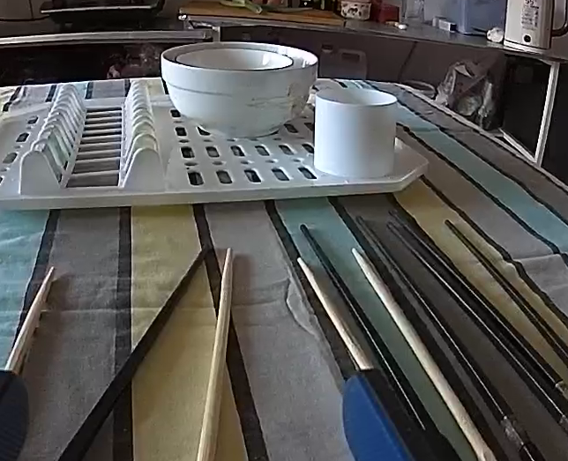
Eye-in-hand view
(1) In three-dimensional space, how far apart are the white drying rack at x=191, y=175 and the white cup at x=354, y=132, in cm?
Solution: 13.4 cm
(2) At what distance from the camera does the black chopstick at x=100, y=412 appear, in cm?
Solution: 20.6 cm
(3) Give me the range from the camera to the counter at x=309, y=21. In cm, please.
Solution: 134.3 cm
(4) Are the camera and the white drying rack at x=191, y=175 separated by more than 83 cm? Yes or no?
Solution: no
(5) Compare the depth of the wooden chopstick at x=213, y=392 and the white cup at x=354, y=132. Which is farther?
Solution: the white cup
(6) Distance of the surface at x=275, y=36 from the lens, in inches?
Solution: 65.7 in
